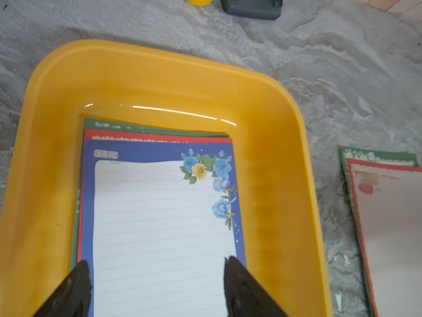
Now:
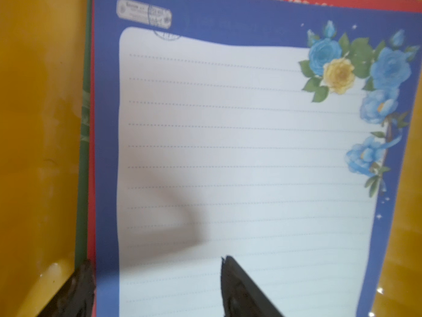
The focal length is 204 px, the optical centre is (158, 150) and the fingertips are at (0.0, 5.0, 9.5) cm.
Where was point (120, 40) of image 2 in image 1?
[95, 166]
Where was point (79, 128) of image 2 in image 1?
[75, 206]
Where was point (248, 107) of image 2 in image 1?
[158, 189]
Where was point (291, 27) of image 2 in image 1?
[173, 152]
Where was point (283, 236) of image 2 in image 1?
[187, 257]
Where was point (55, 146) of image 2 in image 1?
[62, 216]
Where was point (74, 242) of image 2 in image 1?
[70, 267]
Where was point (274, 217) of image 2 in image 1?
[180, 246]
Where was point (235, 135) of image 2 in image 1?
[153, 203]
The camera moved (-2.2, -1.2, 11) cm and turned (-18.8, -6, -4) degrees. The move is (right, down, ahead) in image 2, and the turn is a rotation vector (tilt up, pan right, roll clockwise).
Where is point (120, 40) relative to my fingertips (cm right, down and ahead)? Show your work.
Same point in image 1: (95, 166)
Lens distortion: small, but non-square pixels can throw off triangulation
Estimated depth ≈ 8.6 cm
Right of the camera ≈ -1.6 cm
Down from the camera ≈ -4.4 cm
Offset = (right, down, depth) - fingertips = (-1.6, -4.4, 8.6) - (0.0, 5.0, 9.5) = (-1.6, -9.4, -0.9) cm
Between the fingers? no
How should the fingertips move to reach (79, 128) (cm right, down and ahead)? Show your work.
Same point in image 1: (75, 206)
Lens distortion: small
Without the rotation = (75, 206) rotated by (18.8, 6, 4) degrees = (100, 132)
Disparity in x = 100 - 79 = 21 px
Pixels from centre = 100 - 158 = -58 px
Depth = (focal length × move right - pixels from centre × move ahead) / disparity = (204 × (-2.2) - (-58) × 11) / 21 = (-448.8 - (-638)) / 21 = 189.2 / 21 = 9.0 cm
Right of the camera = (x - centre x) × depth / focal length = (79 - 158) × 9.0 / 204 = -3.5 cm
Down from the camera = (y - centre y) × depth / focal length = (128 - 150) × 9.0 / 204 = -1.0 cm
Offset = (right, down, depth) - fingertips = (-3.5, -1.0, 9.0) - (0.0, 5.0, 9.5) = (-3.5, -6.0, -0.5) cm
Between the fingers? no
